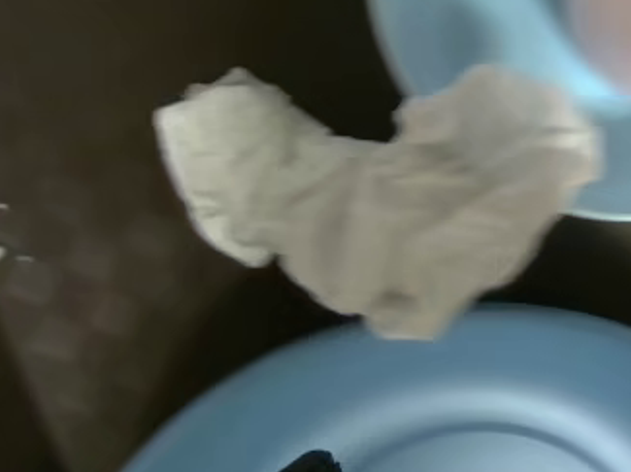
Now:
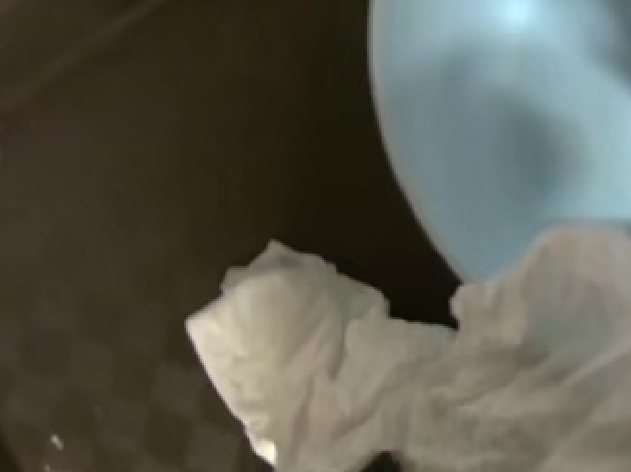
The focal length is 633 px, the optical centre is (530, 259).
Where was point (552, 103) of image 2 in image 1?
[483, 3]
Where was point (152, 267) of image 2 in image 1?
[117, 71]
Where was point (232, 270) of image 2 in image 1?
[194, 85]
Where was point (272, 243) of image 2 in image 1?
[236, 69]
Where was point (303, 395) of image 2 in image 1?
[256, 180]
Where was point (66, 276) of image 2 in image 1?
[30, 64]
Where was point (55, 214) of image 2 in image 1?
[26, 6]
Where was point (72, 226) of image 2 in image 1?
[42, 20]
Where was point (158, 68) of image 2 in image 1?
out of view
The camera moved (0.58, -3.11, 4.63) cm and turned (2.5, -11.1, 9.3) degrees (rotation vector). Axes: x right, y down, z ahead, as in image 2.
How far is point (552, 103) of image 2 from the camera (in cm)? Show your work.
Same point in image 1: (483, 3)
Lens distortion: small
With the camera's turn undone = (483, 3) rotated by (-2.5, 11.1, -9.3) degrees = (567, 36)
Parallax in y = 36 − 103 = -67 px
Pixels from centre = 36 − 259 = -223 px
Depth = (focal length × move down − pixels from centre × move ahead) / parallax = (633 × (-3.11) − (-223) × 4.63) / (-67) = (-1968.63 − (-1032.49)) / (-67) = -936.14 / (-67) = 14.0 cm
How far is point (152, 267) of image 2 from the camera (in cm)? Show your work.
Same point in image 1: (117, 71)
Lens distortion: small
With the camera's turn undone = (117, 71) rotated by (-2.5, 11.1, -9.3) degrees = (257, 170)
Parallax in x = 257 − 152 = 105 px
Pixels from centre = 257 − 530 = -273 px
Depth = (focal length × move right − pixels from centre × move ahead) / parallax = (633 × 0.58 − (-273) × 4.63) / 105 = (367.14 − (-1263.99)) / 105 = 1631.13 / 105 = 15.5 cm
